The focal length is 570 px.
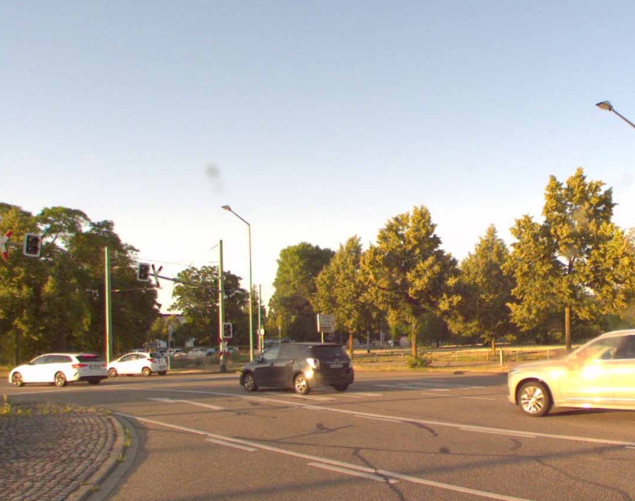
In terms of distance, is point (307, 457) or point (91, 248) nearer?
point (307, 457)

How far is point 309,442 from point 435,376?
17.6 m

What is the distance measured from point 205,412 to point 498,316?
26944 mm

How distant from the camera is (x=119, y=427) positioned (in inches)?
442

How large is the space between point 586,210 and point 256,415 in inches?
712

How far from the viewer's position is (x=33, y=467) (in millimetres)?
7484

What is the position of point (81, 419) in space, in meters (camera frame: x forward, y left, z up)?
(12.43, 4.58, -3.41)

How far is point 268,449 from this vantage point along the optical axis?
8.16 m

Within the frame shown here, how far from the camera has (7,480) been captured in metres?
6.69

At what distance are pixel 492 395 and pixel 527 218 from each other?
11374mm

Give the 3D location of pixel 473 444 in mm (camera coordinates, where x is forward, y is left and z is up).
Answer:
(7870, -2290, -2799)

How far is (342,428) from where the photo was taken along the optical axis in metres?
10.2

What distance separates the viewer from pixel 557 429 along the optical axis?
8.91 metres

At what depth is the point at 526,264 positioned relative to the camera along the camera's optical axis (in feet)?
91.3

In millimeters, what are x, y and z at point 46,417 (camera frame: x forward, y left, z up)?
(13067, 5461, -3516)

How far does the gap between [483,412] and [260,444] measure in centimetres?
501

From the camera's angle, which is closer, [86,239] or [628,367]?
[628,367]

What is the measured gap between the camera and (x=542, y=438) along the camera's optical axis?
26.5ft

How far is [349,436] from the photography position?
9133mm

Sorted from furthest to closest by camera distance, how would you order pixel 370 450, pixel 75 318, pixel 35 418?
pixel 75 318, pixel 35 418, pixel 370 450

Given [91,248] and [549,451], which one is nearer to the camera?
[549,451]

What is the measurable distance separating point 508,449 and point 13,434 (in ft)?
27.1

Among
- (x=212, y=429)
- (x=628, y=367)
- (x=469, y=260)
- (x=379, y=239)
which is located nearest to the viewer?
(x=628, y=367)
